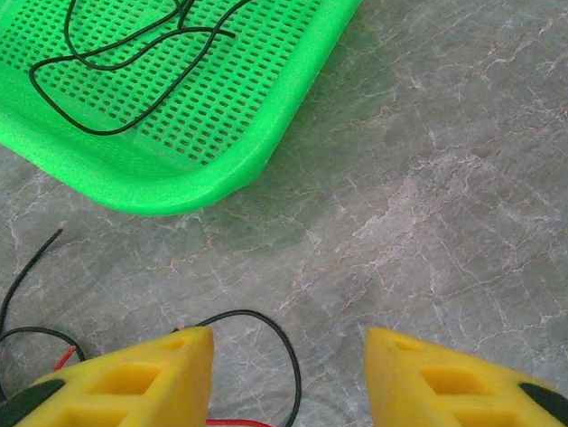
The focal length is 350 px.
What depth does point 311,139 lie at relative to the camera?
252mm

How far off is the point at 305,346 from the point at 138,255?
0.445ft

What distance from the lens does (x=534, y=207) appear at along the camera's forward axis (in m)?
0.215

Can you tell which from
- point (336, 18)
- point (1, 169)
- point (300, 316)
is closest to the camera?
point (336, 18)

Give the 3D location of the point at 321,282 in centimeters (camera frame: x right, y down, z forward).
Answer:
(2.5, 4.5, 23.0)

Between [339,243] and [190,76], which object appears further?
[190,76]

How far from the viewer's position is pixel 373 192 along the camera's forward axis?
236 millimetres

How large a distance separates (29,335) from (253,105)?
23.6 cm

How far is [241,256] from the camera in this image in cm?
24.3

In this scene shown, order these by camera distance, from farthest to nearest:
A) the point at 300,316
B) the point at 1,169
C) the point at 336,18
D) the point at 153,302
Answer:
the point at 1,169
the point at 153,302
the point at 300,316
the point at 336,18

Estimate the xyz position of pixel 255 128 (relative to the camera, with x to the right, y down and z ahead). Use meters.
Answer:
(-0.013, -0.037, 0.155)

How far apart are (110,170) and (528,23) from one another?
286 millimetres

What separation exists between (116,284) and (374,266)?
18.2cm

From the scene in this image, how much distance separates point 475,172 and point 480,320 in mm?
93

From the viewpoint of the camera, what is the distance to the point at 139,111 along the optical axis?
0.280m

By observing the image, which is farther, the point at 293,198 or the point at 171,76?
the point at 171,76

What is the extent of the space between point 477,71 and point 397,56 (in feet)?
0.182

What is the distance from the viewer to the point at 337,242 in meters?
0.233

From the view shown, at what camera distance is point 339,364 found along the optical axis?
0.713 ft

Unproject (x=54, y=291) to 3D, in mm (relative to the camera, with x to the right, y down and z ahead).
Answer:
(-172, 58, 265)

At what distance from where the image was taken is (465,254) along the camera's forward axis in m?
0.217

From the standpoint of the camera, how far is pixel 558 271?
20.5 cm

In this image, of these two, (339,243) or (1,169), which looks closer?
(339,243)
